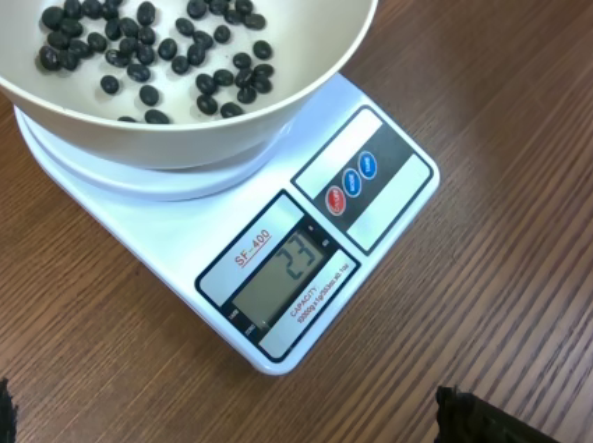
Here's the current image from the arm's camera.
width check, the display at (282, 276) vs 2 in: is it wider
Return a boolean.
false
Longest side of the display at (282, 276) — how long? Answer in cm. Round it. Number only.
5
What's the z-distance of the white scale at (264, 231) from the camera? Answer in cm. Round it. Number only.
22
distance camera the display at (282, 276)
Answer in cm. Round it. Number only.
22
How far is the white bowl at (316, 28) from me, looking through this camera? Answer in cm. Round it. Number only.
21
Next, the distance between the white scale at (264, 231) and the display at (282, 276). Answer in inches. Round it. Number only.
1
